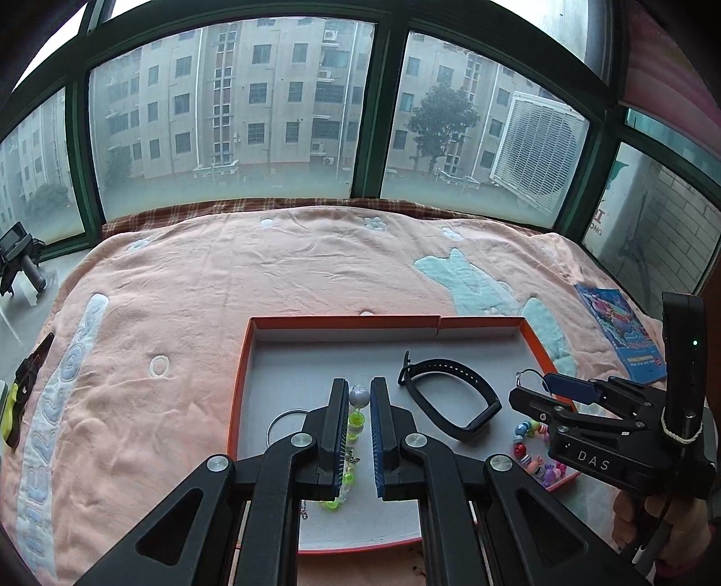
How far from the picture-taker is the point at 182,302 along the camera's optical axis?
0.28 metres

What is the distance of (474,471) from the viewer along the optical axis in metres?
0.07

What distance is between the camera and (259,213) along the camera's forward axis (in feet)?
1.43

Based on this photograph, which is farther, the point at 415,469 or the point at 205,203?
the point at 205,203

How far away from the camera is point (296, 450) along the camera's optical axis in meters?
0.07

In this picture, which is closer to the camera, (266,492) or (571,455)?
(266,492)

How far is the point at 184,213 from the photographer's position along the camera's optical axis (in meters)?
0.42

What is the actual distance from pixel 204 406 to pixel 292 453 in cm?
17.3

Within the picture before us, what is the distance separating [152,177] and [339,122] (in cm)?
37.8

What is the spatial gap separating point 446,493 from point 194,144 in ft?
1.88

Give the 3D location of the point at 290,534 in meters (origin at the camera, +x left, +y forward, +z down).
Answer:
(0.015, 0.044, 0.047)

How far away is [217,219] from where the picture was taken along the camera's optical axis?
1.349ft

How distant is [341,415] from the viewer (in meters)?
0.09

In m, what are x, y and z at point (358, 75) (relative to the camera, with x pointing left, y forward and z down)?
(0.004, 0.347, -0.409)

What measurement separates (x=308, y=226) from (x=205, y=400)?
1.020 ft

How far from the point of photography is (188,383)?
207mm

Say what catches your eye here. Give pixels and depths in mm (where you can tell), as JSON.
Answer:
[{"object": "orange-rimmed tray", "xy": [343, 321], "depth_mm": 255}, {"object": "black wristband", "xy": [451, 406], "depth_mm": 228}, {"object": "candy-bead bracelet", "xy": [530, 444]}, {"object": "thin silver ring", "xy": [275, 421]}, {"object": "beaded chain", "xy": [354, 424]}]

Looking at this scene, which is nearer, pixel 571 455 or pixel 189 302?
pixel 571 455
